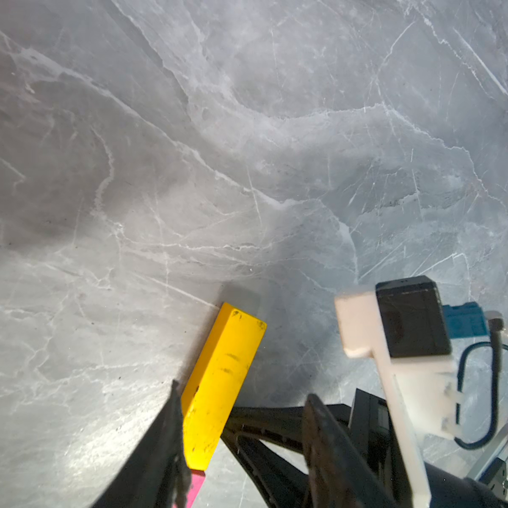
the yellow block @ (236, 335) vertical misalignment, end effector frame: down: 0.035 m
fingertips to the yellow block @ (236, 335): 0.080 m
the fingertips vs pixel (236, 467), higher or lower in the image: higher
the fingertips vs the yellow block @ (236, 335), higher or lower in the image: lower
